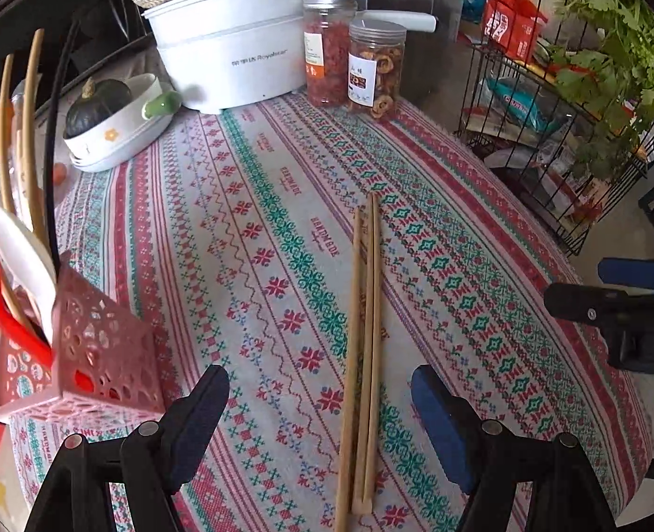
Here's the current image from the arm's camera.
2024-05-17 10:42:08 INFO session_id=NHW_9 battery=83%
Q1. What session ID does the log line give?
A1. The session ID is NHW_9.

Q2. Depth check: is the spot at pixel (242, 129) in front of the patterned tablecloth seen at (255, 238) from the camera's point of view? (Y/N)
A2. N

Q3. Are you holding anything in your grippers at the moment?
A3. No, nothing

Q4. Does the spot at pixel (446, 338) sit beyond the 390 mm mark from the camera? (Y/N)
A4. N

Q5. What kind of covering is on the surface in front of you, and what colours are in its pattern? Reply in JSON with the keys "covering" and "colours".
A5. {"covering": "patterned tablecloth", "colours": ["white", "red", "green", "blue"]}

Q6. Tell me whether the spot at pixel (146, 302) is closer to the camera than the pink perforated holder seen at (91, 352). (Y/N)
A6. N

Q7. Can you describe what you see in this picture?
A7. Thin wooden sticks lie on a patterned cloth between two black grippers, with a pink basket of utensils, a small dark pumpkin in a bowl, a white pot, two jars and a wire rack with leafy greens around them.

